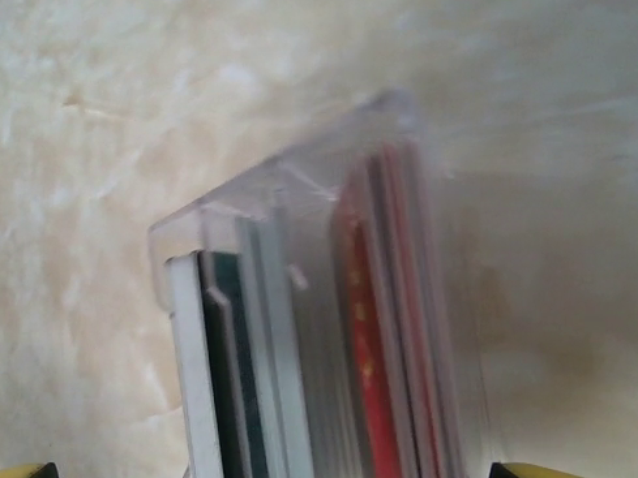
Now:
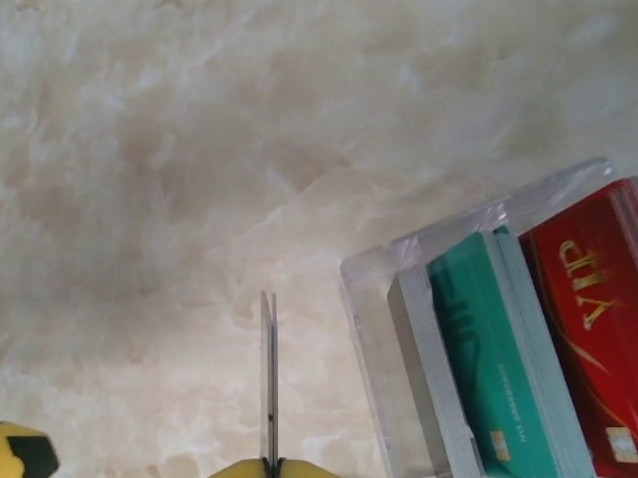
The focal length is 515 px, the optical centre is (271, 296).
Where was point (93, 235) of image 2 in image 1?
[27, 351]
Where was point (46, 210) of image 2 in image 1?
out of view
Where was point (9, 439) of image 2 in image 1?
moved
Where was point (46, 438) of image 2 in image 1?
moved
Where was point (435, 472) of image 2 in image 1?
out of view
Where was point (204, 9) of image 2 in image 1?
[101, 126]
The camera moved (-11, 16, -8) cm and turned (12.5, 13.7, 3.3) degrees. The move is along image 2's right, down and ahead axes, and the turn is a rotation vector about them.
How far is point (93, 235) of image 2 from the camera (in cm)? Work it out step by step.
In image 1: (27, 351)
Lens distortion: small
Without the rotation = (27, 351) rotated by (-12.5, -13.7, -3.3) degrees = (-160, 512)
Parallax in y = 512 - 235 = 277 px
Pixels from centre = 512 - 296 = 216 px
Depth = (focal length * move down - pixels from centre * move ahead) / parallax = (515 * 16 - 216 * (-8)) / 277 = (8240 - (-1728)) / 277 = 9968 / 277 = 36.0 cm
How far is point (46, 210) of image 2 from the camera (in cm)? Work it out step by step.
In image 1: out of view, so can't triangulate
Estimated depth ~ 38.7 cm
